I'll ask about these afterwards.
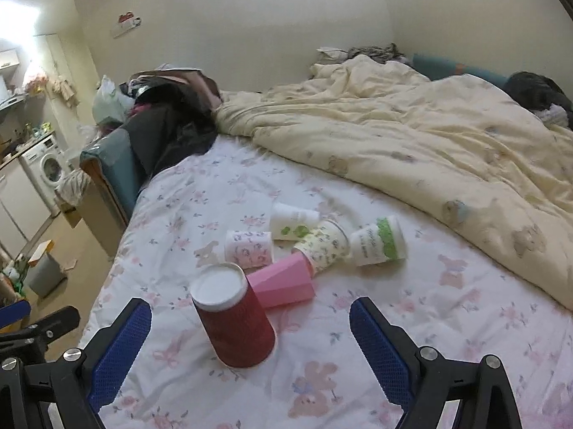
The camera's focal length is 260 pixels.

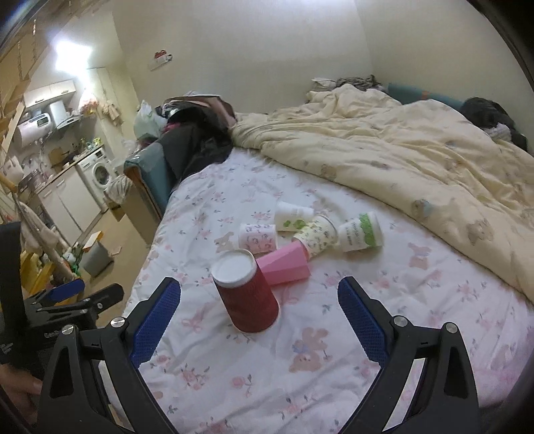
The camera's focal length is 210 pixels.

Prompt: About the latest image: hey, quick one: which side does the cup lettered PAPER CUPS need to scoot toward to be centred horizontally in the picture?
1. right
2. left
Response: 2

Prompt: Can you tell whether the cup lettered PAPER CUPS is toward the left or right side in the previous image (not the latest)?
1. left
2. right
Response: 2

